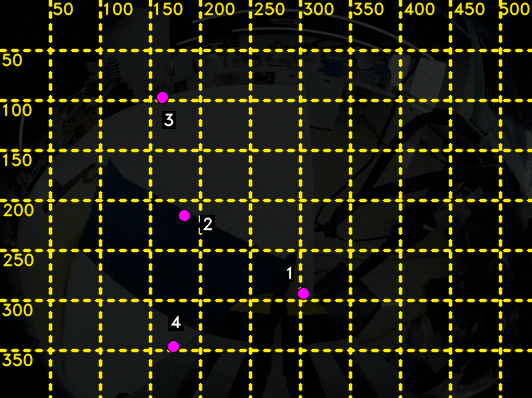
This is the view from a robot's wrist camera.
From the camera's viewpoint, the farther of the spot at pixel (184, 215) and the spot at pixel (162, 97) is the spot at pixel (162, 97).
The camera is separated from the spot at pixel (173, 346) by 8.5 centimeters.
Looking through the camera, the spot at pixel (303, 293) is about 13.7 centimeters away.
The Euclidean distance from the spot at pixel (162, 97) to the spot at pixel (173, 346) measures 113.3 centimeters.
